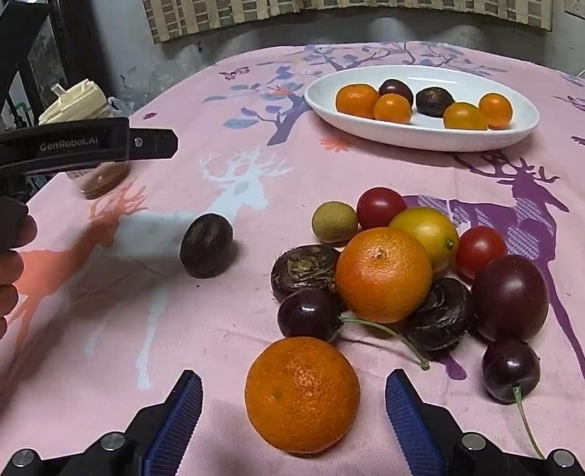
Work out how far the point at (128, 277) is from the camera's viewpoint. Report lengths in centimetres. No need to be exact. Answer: The point at (128, 277) sits about 21 centimetres away.
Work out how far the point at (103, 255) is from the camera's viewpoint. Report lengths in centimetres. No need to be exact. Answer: The point at (103, 255) sits about 24 centimetres away.
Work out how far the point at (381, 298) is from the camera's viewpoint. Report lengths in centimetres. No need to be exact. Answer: The point at (381, 298) sits about 13 centimetres away.
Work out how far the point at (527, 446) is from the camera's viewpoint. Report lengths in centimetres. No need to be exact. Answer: The point at (527, 446) sits about 9 centimetres away.
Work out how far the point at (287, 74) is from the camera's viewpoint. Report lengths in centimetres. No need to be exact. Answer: The point at (287, 74) sits about 51 centimetres away.
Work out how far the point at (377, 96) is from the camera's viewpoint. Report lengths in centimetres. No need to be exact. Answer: The point at (377, 96) sits about 30 centimetres away.
